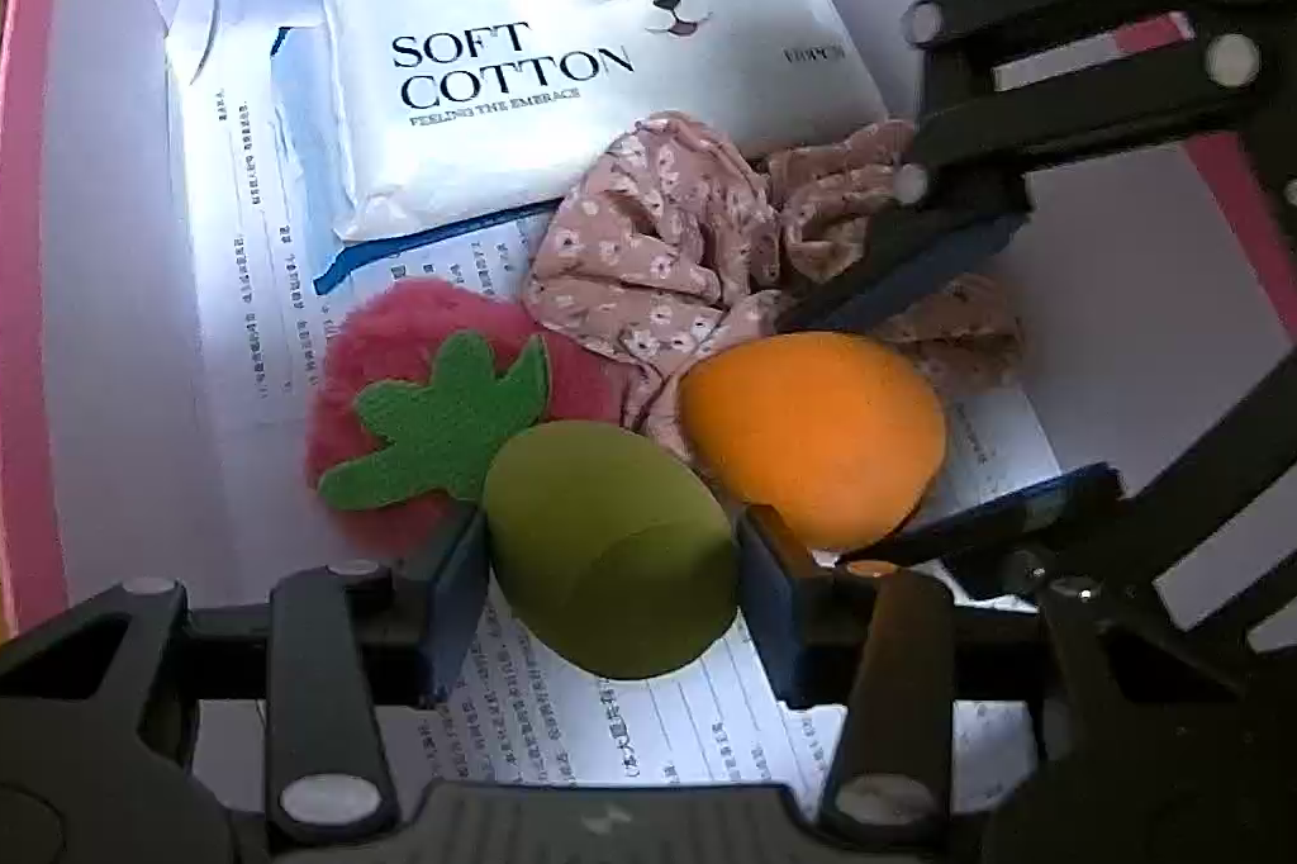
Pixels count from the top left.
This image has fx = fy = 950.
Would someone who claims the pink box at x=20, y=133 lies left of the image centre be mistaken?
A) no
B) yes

A

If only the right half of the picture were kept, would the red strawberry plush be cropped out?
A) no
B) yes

B

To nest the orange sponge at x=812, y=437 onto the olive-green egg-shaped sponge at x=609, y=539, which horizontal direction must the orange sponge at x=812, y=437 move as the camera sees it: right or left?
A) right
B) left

B

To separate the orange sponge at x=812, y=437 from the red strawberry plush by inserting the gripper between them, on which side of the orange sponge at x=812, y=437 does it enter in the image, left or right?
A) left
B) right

A

